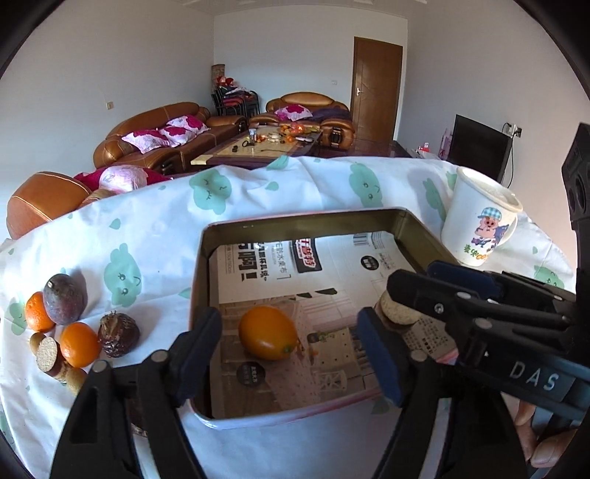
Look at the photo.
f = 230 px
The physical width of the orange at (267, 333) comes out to 3.9 centimeters.
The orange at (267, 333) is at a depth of 12.7 centimeters.
